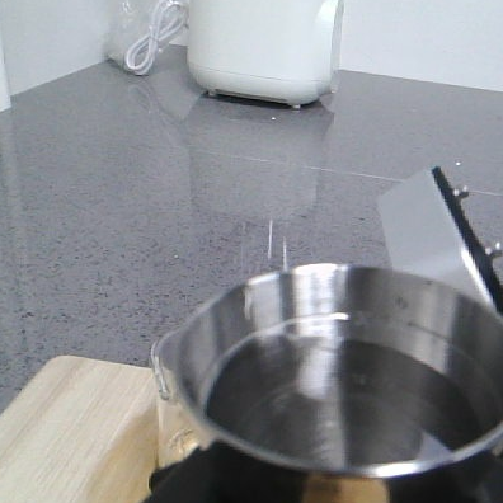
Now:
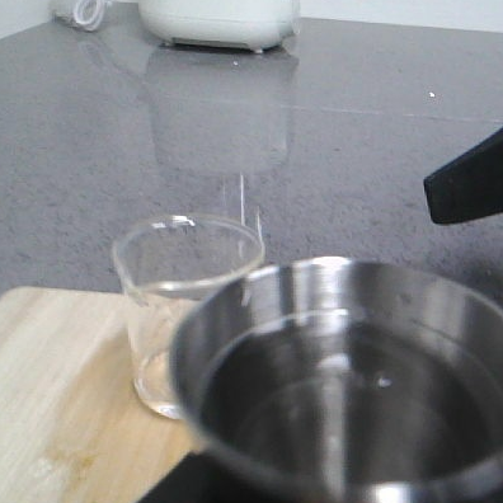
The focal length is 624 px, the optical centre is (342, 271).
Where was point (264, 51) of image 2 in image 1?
[302, 106]
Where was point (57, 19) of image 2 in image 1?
[110, 61]
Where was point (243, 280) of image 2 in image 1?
moved
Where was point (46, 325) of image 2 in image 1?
[83, 397]
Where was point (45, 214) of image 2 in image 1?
[87, 272]
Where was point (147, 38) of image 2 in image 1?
[193, 87]
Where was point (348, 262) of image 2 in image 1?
moved
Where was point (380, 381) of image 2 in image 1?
moved
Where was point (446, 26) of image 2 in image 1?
[479, 87]
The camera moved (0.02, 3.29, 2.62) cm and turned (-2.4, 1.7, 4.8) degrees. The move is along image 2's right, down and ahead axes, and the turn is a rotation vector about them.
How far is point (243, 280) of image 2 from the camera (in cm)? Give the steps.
Same point in image 1: it moved, so can't triangulate
Depth by eye ≈ 9.7 cm
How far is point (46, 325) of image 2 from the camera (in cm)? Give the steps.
Same point in image 1: (83, 397)
Lens distortion: small
Corrected for the turn = (83, 397) rotated by (2.4, -1.7, -4.8) degrees = (74, 393)
Parallax in y = 393 - 325 = 68 px
Pixels from centre = 393 - 271 = 122 px
Depth = (focal length × move down - pixels from centre × move ahead) / parallax = (624 × 3.29 - 122 × 2.62) / 68 = (2052.96 - 319.64) / 68 = 1733.32 / 68 = 25.5 cm
